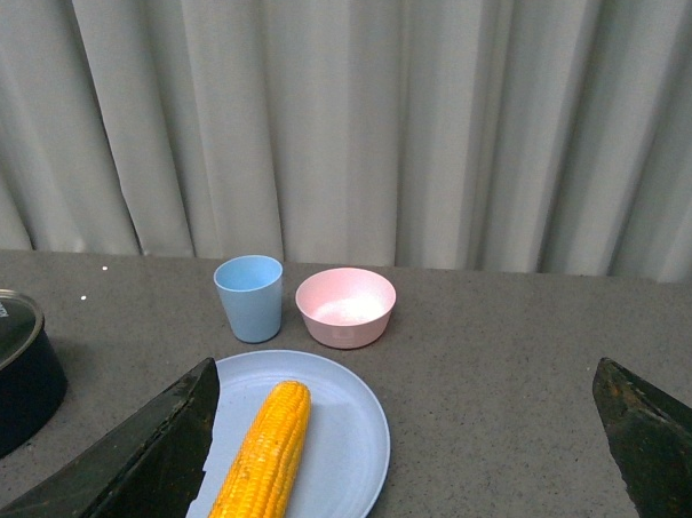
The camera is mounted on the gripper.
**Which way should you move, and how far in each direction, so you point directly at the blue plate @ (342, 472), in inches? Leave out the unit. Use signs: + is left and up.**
[1, -11]

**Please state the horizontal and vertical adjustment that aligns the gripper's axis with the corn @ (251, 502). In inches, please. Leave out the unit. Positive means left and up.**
[3, -9]

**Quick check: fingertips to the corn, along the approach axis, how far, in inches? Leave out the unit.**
4

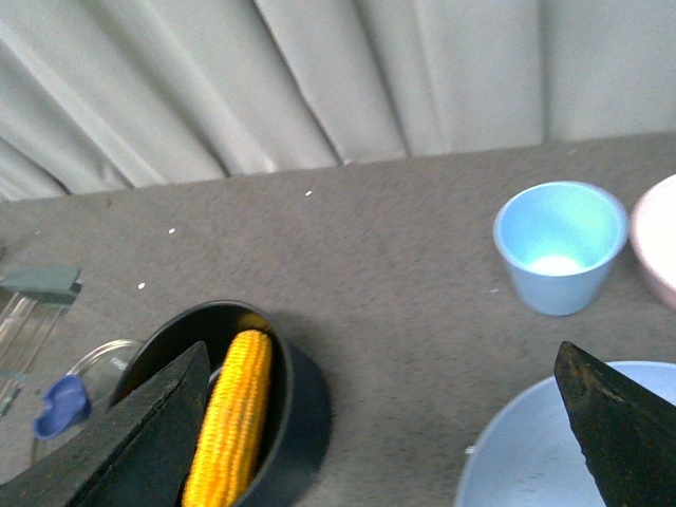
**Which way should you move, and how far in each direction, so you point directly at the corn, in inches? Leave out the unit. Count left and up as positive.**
[4, -9]

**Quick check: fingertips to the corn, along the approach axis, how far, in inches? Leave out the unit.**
4

